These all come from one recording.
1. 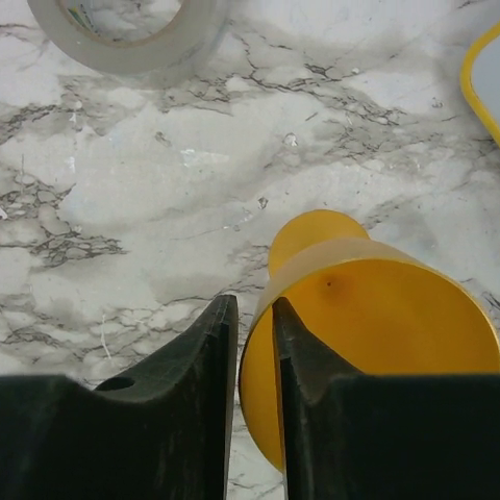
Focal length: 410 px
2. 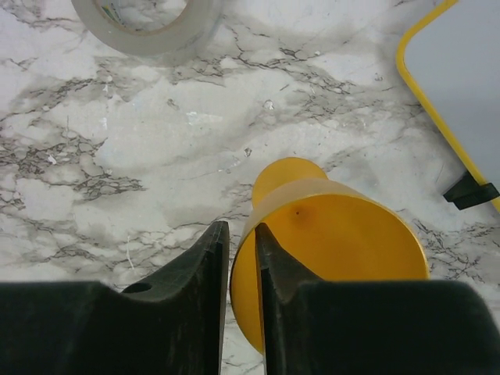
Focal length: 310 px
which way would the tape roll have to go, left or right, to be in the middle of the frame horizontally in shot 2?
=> right
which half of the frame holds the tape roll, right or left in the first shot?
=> left
